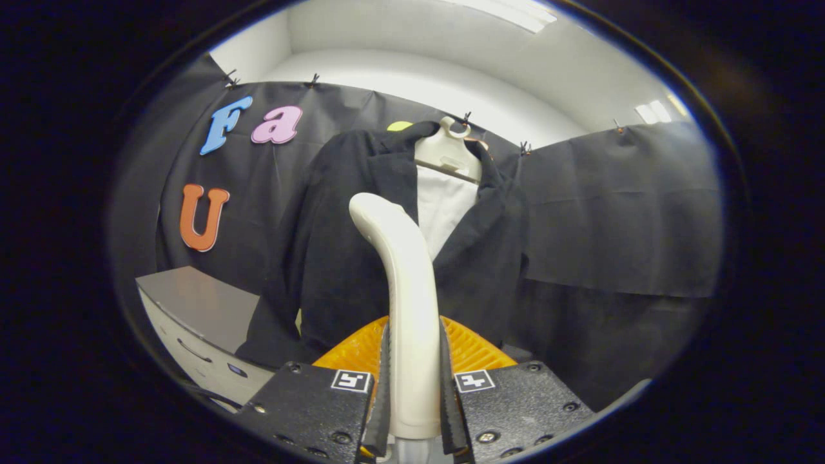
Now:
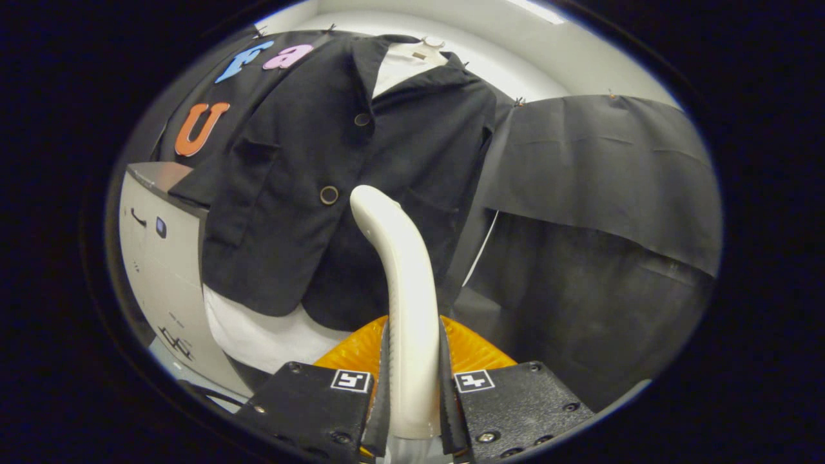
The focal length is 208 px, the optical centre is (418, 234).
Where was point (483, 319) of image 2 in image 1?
hidden
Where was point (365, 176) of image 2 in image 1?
hidden
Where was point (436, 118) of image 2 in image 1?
[489, 268]
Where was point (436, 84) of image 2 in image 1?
[486, 225]
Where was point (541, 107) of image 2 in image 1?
[549, 156]
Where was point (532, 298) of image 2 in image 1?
[559, 348]
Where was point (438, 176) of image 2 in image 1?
[493, 321]
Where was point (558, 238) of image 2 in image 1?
[579, 298]
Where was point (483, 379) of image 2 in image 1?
on the gripper
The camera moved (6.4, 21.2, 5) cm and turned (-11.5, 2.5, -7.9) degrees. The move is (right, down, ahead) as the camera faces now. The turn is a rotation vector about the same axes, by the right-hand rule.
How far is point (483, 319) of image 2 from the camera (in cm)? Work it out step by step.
In image 1: hidden, so can't triangulate
Depth by eye ≈ 78.6 cm
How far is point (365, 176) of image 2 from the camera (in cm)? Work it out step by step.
In image 1: hidden, so can't triangulate
Depth by eye ≈ 23.9 cm
